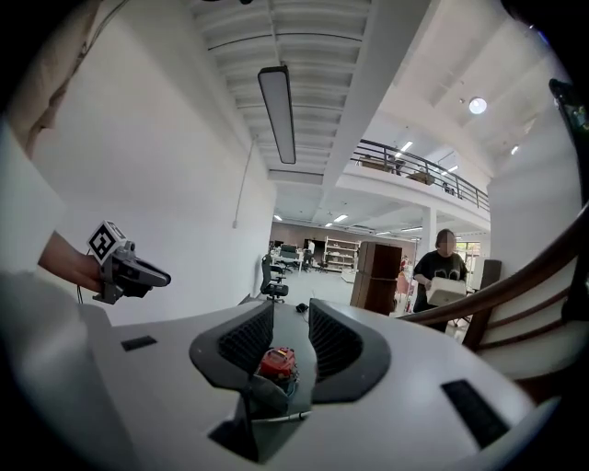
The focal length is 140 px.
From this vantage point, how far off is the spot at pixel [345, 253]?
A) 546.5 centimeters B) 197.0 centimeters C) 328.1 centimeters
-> A) 546.5 centimeters
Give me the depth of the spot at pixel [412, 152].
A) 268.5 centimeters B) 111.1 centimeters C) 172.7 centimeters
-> A) 268.5 centimeters
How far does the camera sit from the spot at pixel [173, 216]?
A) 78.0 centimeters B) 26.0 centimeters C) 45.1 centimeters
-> A) 78.0 centimeters
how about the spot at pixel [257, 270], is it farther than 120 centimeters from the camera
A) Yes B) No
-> A) Yes
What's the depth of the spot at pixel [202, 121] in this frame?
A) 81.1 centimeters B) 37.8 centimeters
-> A) 81.1 centimeters
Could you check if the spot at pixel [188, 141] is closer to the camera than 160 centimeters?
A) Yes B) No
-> A) Yes
